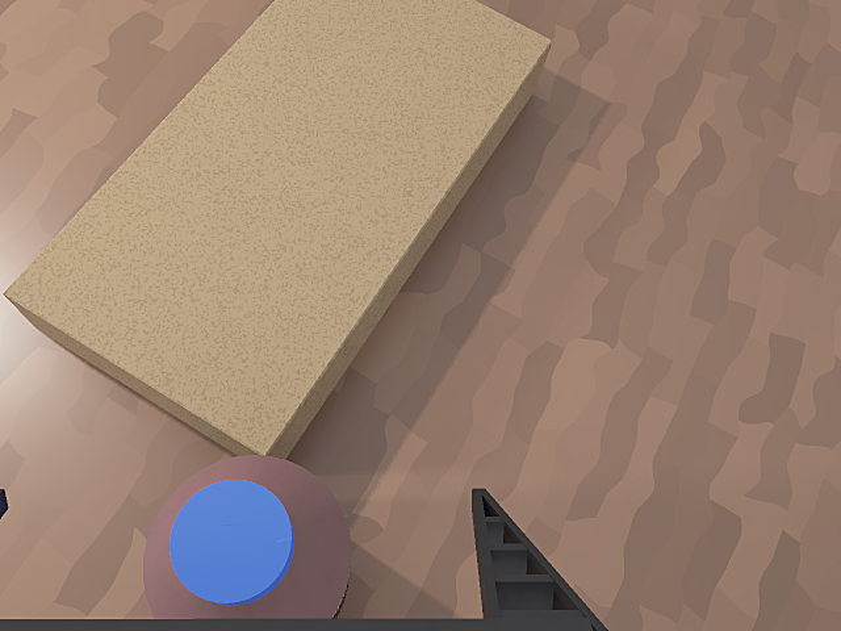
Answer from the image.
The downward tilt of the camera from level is 67°.
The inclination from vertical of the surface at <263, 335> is 90°.
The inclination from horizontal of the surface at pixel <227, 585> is 0°.
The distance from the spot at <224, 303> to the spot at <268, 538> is 14.7 cm.
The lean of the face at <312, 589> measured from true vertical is 33°.
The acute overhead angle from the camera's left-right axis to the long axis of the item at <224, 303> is 59°.
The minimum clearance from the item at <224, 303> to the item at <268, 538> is 1.1 cm.
